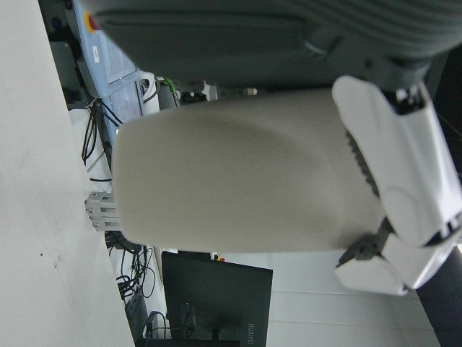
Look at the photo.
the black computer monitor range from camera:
99.3 centimeters
